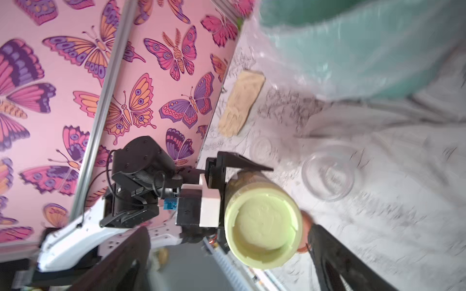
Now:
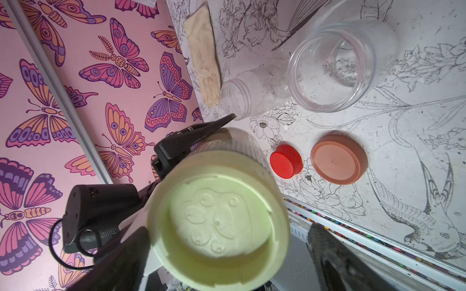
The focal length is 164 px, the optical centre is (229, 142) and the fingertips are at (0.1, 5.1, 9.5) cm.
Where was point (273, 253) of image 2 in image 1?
[286, 252]
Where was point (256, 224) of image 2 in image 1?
[281, 234]
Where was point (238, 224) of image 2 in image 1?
[272, 229]
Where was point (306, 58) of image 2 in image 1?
[316, 158]
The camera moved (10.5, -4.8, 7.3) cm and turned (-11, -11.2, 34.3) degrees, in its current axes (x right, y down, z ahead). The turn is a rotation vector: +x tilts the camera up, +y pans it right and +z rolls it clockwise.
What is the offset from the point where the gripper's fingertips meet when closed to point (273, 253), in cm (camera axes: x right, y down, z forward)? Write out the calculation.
In image 1: (286, 252)
Lens distortion: small
With the camera's turn undone = (286, 252) rotated by (11, 11.2, -34.3) degrees = (364, 163)
Parallax in x = 364 - 273 = 91 px
Pixels from centre = 364 - 229 = 135 px
Depth = (focal length * move right - pixels from centre * move ahead) / parallax = (164 * 10.5 - 135 * 7.3) / 91 = (1722 - 985.5) / 91 = 736.5 / 91 = 8.1 cm
Right of the camera: about 2.2 cm
Down from the camera: about 5.1 cm
Offset = (right, down, depth) - fingertips = (2.2, 5.1, 8.1) - (0.1, 5.1, 9.5) = (2.1, 0.0, -1.4) cm
Between the fingers? maybe
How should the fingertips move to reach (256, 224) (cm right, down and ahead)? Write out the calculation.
In image 1: (281, 234)
Lens distortion: small
With the camera's turn undone = (281, 234) rotated by (11, 11.2, -34.3) degrees = (350, 150)
Parallax in x = 350 - 256 = 94 px
Pixels from centre = 350 - 229 = 121 px
Depth = (focal length * move right - pixels from centre * move ahead) / parallax = (164 * 10.5 - 121 * 7.3) / 94 = (1722 - 883.3) / 94 = 838.7 / 94 = 8.9 cm
Right of the camera: about 1.5 cm
Down from the camera: about 4.1 cm
Offset = (right, down, depth) - fingertips = (1.5, 4.1, 8.9) - (0.1, 5.1, 9.5) = (1.4, -1.0, -0.6) cm
Between the fingers? maybe
